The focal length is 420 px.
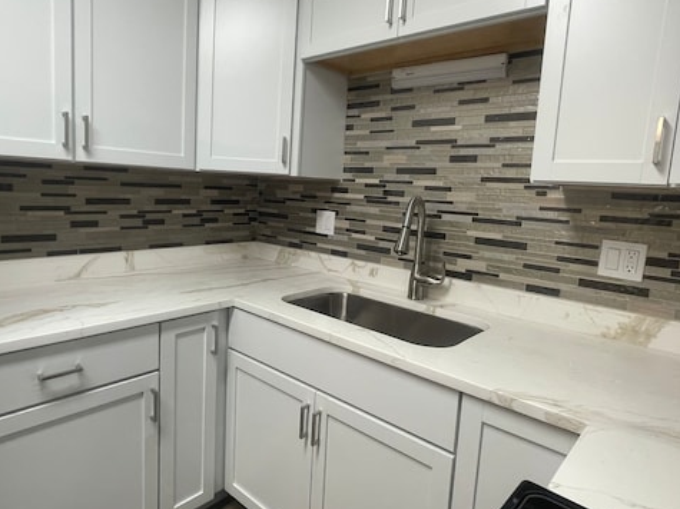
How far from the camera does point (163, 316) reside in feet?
4.33

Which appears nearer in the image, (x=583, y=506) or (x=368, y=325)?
(x=583, y=506)

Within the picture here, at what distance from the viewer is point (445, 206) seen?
164 cm

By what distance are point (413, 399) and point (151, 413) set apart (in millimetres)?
847

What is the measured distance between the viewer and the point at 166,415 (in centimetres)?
140

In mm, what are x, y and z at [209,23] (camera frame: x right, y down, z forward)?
(-530, -938, 1632)

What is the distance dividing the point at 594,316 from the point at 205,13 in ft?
5.84

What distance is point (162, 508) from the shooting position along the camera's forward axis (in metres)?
1.44

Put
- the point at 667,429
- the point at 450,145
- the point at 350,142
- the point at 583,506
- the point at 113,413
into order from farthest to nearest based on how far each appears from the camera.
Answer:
the point at 350,142
the point at 450,145
the point at 113,413
the point at 667,429
the point at 583,506

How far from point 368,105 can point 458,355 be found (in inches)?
46.3

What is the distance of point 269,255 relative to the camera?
2.26 m

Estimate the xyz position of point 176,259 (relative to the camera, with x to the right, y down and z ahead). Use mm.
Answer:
(-781, 21, 1970)

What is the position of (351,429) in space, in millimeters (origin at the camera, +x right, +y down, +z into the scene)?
(29, 497, 1234)

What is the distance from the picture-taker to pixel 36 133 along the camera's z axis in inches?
49.1

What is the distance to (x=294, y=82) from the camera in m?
1.68

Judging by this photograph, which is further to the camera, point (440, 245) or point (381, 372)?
point (440, 245)

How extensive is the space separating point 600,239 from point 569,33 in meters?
0.61

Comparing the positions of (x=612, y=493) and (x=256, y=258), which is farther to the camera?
(x=256, y=258)

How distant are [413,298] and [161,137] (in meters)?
1.15

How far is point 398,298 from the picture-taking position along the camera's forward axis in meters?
1.66

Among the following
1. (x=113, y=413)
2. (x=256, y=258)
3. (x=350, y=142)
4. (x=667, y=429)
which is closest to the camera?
(x=667, y=429)

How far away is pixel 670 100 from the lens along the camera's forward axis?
3.16ft

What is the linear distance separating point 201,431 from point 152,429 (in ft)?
0.66
